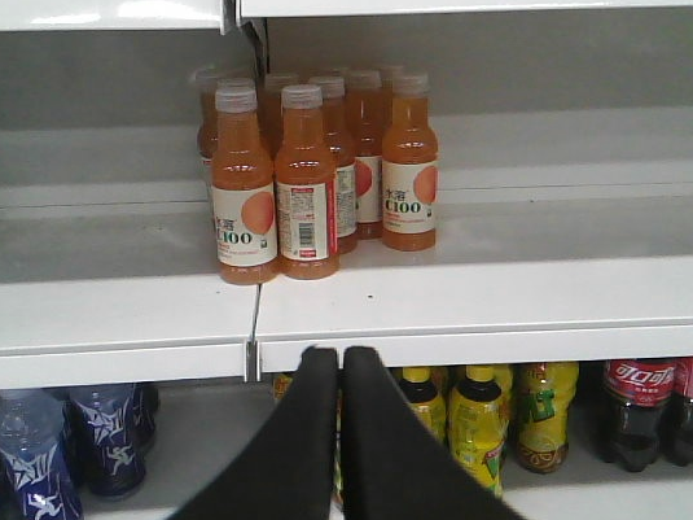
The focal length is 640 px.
Distance of the dark red-labelled coke bottles at (635, 409) relative to point (159, 4)? No need to be exact. -> Approximately 69 cm.
Report the point-to-point distance between point (680, 384) and point (490, 55). No need to be exact. -> That's roughly 47 cm.
I'm trying to tell which is farther from the camera, point (223, 123) or the dark red-labelled coke bottles at (635, 409). -> That would be the dark red-labelled coke bottles at (635, 409).
Which is the closer of the two, point (490, 55) or point (159, 4)? -> Point (159, 4), it seems.
is point (680, 384) behind point (569, 295) depth-wise
Reply YES or NO. -> YES.
Could you work out the distance between point (223, 123) and point (509, 83)? No need to be exact. -> Close to 41 cm.
In this picture, how far from the camera is point (509, 83)? No need to be exact. -> Point (509, 83) sits about 84 cm away.
